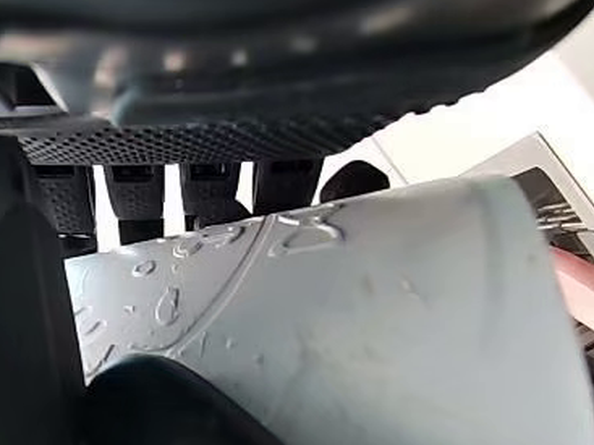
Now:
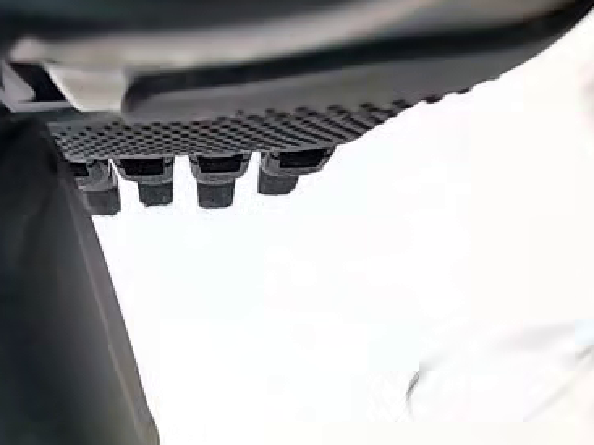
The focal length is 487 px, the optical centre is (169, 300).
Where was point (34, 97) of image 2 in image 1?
on the gripper
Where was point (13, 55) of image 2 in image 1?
on the gripper
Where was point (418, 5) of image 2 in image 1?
on the gripper
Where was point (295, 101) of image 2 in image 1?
on the gripper
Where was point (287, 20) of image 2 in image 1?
on the gripper
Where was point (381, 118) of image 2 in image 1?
on the gripper
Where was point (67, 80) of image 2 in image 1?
on the gripper
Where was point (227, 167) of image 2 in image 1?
on the gripper
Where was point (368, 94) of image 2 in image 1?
on the gripper
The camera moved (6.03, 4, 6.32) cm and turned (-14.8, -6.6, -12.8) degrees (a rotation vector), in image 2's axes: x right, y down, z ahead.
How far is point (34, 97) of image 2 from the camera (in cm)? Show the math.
Same point in image 1: it moves with the camera, so can't triangulate
Depth ≈ 6.8 cm
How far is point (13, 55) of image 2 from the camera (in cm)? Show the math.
Same point in image 1: it moves with the camera, so can't triangulate
Depth ≈ 5.6 cm
